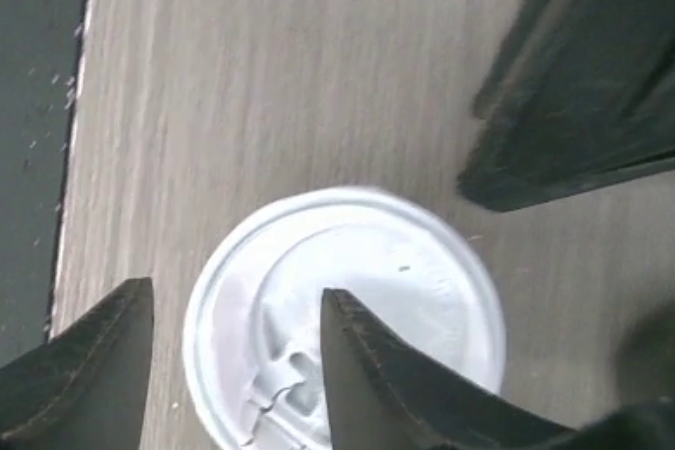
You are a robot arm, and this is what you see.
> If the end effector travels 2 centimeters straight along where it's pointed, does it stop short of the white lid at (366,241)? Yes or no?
Yes.
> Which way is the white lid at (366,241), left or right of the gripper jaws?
right
